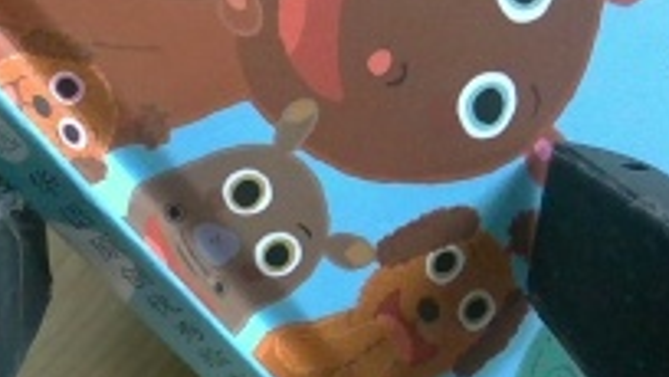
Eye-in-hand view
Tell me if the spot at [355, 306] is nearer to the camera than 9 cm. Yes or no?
no
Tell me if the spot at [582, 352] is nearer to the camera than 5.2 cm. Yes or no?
no
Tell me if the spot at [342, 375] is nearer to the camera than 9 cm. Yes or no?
no
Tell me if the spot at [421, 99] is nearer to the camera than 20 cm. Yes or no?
yes
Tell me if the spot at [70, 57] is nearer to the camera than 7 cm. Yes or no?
no
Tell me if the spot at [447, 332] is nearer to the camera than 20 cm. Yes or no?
yes
